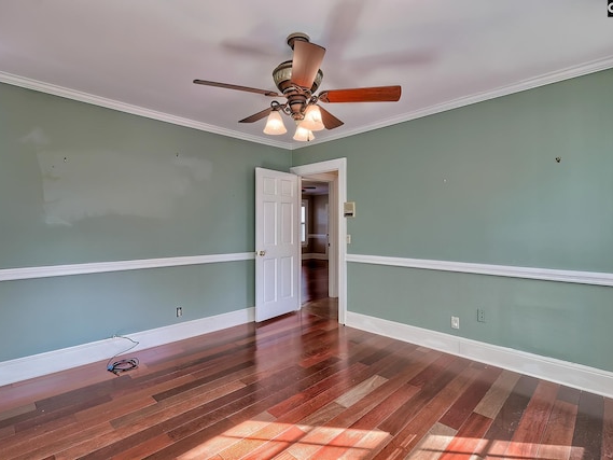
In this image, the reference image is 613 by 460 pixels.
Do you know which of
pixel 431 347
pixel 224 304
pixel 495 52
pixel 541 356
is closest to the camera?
pixel 495 52

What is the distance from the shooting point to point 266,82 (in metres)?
2.65

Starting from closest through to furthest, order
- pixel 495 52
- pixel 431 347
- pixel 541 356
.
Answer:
pixel 495 52 → pixel 541 356 → pixel 431 347

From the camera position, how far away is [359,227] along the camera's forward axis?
4.05 meters

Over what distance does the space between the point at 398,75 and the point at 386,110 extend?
0.79 m

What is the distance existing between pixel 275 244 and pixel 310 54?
3038 millimetres

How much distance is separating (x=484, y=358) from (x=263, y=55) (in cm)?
332

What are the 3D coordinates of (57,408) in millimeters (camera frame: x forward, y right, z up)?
(2220, -1835, -1317)

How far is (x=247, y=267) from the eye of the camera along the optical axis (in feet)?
14.0

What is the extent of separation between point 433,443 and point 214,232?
121 inches

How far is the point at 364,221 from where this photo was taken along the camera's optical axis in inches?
158

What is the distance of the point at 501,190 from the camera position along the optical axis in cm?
299

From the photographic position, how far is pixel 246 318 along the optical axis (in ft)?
13.7

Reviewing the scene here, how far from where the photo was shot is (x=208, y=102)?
312cm

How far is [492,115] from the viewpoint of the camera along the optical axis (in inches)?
119

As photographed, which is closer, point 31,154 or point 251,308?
point 31,154

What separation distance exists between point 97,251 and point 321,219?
28.0ft

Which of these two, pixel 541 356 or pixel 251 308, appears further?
pixel 251 308

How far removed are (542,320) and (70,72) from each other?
14.8 feet

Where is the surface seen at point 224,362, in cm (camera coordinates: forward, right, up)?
(300, -80, -129)

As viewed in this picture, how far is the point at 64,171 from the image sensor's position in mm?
2808

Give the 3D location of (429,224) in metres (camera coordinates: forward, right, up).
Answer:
(3.46, 1.34, 0.06)
